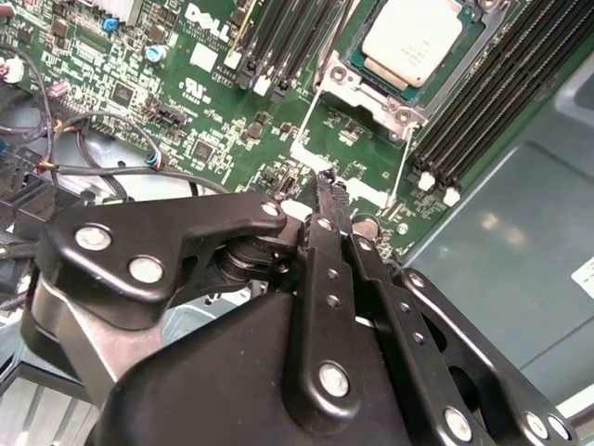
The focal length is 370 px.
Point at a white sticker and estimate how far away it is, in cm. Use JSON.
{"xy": [202, 58], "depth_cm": 21.3}
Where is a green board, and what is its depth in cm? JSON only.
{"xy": [97, 60], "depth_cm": 21.6}
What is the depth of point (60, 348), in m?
0.075
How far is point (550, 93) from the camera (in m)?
0.212
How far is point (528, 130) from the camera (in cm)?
21.9
